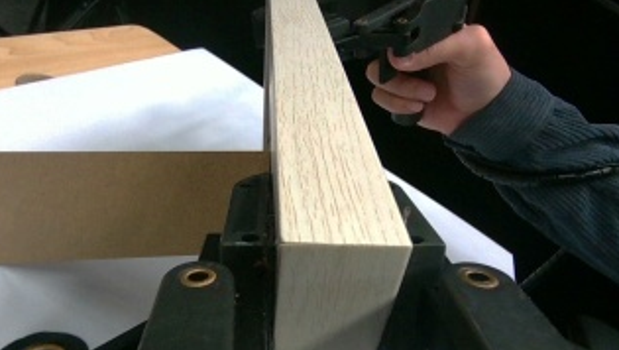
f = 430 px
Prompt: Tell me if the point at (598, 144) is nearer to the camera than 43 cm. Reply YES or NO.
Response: YES.

